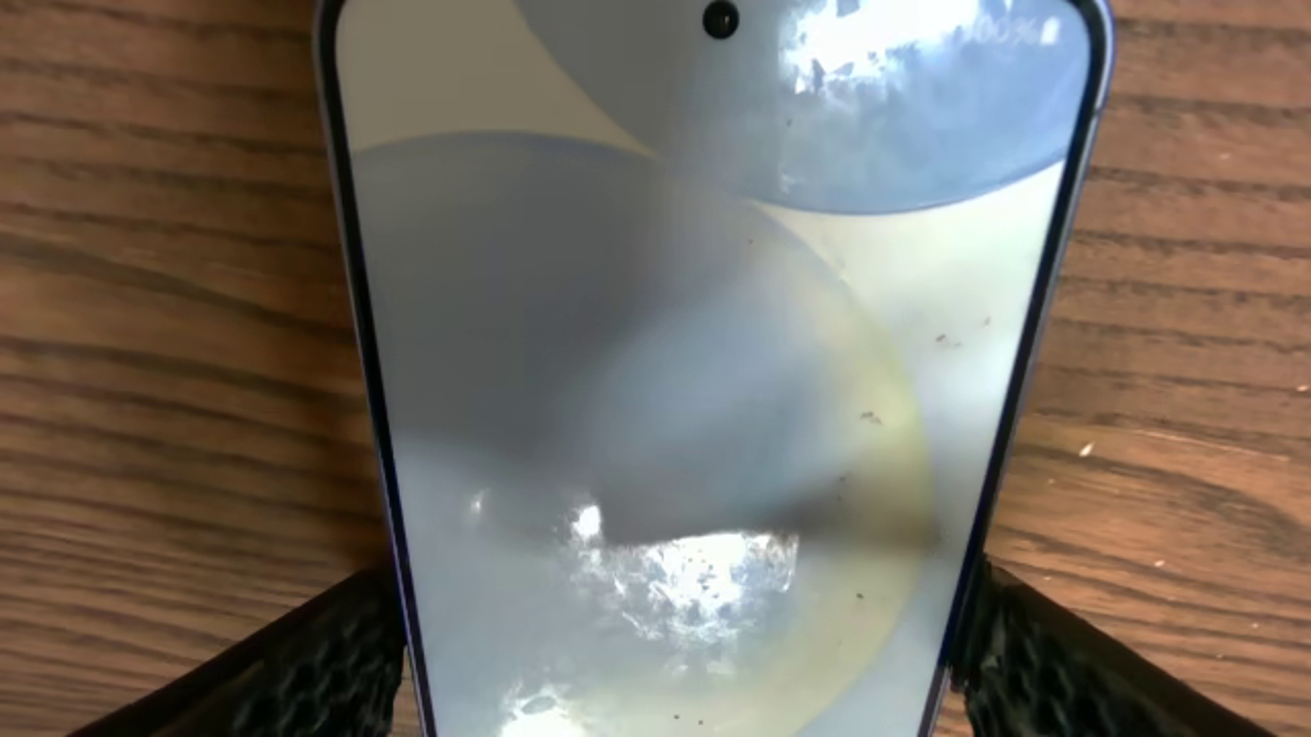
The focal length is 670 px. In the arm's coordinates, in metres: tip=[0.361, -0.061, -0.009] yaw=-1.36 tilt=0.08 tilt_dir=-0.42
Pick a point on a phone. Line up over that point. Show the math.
Phone: at (707, 205)
Spot straight below the gripper: (650, 605)
Gap right in the image ~ 0.005 m
Gap up in the image ~ 0.057 m
Image right, in the arm's axes = (cos(yaw), sin(yaw)) = (cos(-1.36), sin(-1.36)) = (0.209, -0.978)
Image up, in the arm's axes = (-sin(yaw), cos(yaw)) = (0.978, 0.209)
Move = gap right * image right + gap up * image up = 0.005 * (0.209, -0.978) + 0.057 * (0.978, 0.209) = (0.057, 0.007) m
New position = tip + move = (0.361, -0.061) + (0.057, 0.007) = (0.418, -0.054) m
Distance to move = sqrt(0.057**2 + 0.007**2) = 0.057 m
Lined up already (within 0.02 m)? 0.057 >= 0.02, so no
